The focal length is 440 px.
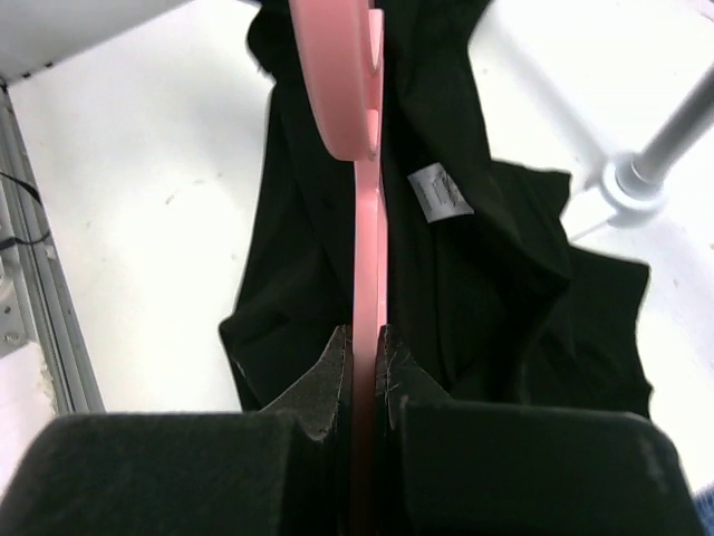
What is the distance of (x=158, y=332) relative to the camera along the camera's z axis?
373mm

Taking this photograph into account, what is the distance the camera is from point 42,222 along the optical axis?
1.418 feet

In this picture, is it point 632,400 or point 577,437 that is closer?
point 577,437

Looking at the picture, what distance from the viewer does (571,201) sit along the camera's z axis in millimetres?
354

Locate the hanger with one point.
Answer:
(367,223)

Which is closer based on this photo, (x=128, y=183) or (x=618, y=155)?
(x=618, y=155)

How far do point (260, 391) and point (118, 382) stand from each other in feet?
0.471

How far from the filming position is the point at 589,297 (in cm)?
33.0

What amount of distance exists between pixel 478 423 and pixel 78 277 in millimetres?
458

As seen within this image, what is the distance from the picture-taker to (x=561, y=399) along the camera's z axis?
0.994ft

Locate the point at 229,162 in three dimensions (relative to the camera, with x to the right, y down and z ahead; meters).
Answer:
(-0.132, -0.107, 0.433)

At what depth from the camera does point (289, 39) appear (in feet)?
0.681

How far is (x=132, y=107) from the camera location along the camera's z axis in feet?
1.562

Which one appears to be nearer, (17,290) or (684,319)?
(684,319)

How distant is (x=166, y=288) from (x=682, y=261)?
0.431 meters

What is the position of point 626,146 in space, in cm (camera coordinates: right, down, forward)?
(23.8, -11.2, 39.1)

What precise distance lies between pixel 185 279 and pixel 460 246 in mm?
241

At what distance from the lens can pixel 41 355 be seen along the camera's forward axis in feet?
1.215
